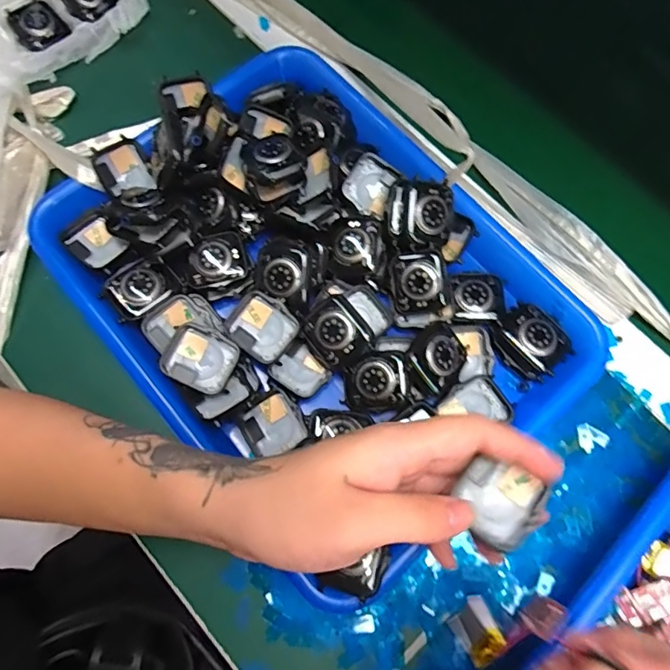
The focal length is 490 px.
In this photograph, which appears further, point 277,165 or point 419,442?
point 277,165

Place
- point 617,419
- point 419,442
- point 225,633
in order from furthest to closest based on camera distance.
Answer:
point 617,419, point 225,633, point 419,442

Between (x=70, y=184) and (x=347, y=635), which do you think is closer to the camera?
(x=347, y=635)

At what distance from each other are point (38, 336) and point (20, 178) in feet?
0.36

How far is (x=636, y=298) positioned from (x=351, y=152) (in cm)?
22.5

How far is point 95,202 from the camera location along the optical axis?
0.34 metres

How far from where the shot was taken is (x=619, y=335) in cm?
34.6

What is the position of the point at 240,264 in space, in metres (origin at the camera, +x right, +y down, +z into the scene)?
(-0.064, -0.047, 0.328)

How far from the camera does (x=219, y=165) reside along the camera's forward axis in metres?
0.33

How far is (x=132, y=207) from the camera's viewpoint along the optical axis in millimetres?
317

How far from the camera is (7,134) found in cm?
36.2

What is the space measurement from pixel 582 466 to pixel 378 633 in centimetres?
16.7

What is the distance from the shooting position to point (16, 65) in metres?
0.38

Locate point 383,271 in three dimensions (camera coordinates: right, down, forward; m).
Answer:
(0.034, -0.044, 0.337)

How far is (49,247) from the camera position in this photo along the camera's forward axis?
333 millimetres

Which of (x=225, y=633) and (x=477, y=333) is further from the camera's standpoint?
(x=477, y=333)

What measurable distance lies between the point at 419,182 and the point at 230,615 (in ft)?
0.97

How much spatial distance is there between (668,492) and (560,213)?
19.5 centimetres

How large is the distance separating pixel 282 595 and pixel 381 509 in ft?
0.45

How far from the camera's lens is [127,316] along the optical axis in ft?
1.04

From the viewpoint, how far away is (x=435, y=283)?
32.5 centimetres

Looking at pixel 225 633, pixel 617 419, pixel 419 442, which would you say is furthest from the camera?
pixel 617 419

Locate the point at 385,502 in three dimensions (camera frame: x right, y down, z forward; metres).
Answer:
(0.021, 0.070, 0.203)
